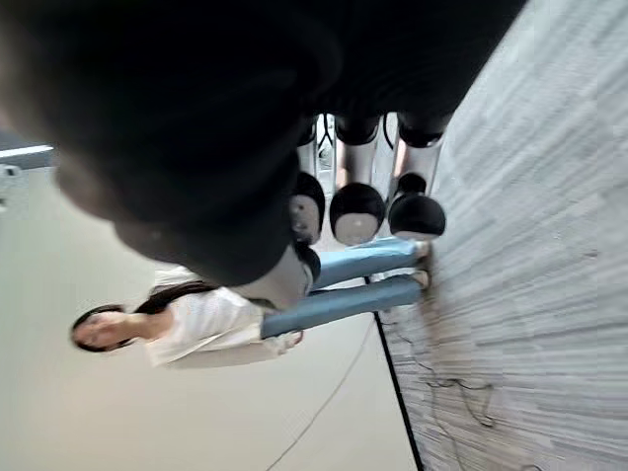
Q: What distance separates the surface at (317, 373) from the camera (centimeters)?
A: approx. 194.7 centimeters
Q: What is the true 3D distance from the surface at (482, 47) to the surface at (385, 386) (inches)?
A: approx. 87.5 inches
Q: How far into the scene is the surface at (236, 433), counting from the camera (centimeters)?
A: approx. 173.2 centimeters
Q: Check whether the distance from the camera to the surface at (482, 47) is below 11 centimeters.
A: yep
